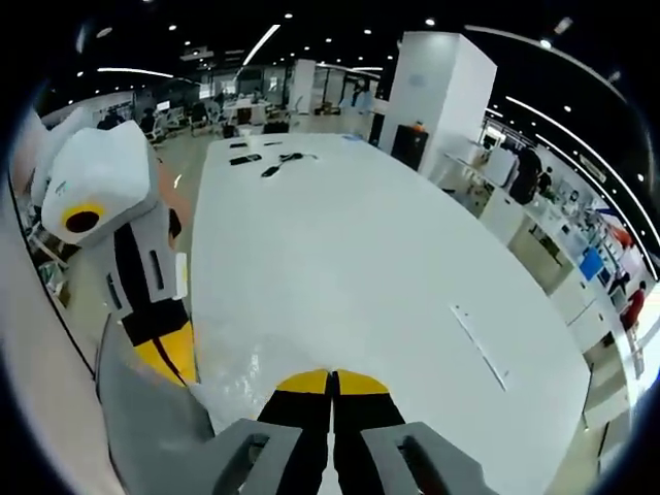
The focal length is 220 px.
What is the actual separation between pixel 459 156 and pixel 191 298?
9.094 ft

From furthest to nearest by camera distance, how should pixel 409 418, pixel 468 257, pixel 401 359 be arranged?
pixel 468 257
pixel 401 359
pixel 409 418

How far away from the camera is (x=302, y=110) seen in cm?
502.6

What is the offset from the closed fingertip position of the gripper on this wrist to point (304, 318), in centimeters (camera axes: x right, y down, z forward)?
(-6.4, 5.0, 29.5)

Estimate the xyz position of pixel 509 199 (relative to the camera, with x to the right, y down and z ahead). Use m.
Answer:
(1.796, -0.663, 1.561)

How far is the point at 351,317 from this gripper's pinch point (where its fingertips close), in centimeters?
31.7

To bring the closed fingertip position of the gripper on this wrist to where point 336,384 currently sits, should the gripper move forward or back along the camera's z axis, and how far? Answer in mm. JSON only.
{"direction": "back", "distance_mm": 36}

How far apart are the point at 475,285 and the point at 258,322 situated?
24.16 inches

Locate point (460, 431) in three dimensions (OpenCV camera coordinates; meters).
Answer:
(0.253, 0.326, 0.274)

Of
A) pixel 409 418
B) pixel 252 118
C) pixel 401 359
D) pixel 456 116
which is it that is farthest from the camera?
pixel 252 118

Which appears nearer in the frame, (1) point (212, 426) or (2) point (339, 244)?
(1) point (212, 426)

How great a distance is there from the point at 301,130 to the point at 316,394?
4.985 metres

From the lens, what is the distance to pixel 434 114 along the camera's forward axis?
191.7 cm

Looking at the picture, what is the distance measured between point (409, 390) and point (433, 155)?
2.750 metres

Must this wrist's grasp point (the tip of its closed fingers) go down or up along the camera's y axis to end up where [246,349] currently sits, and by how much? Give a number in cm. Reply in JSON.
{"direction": "down", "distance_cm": 9.8}

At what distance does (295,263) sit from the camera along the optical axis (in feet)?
1.701

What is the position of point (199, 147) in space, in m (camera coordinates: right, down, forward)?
(-2.729, -2.434, 3.407)

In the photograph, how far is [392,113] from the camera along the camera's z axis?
2457 mm

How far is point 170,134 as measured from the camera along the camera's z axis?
3.991 meters

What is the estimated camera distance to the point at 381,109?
2774 mm

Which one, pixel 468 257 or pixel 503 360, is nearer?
pixel 503 360

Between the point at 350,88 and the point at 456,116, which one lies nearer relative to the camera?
the point at 456,116

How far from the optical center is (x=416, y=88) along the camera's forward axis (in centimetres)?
194.5

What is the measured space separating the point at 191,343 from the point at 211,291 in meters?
0.352

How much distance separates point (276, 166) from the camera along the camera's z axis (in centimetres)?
92.1

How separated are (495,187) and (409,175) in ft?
4.609

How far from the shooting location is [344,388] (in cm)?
8.2
